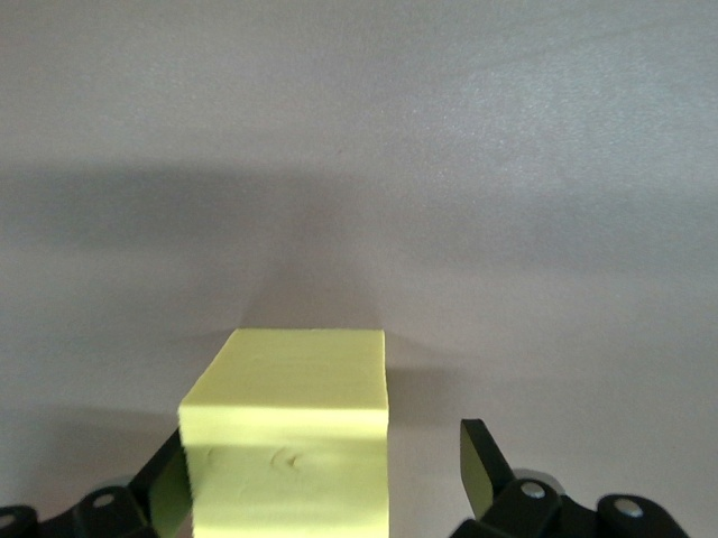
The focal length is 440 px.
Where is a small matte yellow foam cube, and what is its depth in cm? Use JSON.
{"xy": [285, 417], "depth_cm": 12.2}
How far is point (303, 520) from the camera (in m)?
0.13
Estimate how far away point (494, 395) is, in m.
0.19
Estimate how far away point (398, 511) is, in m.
0.20
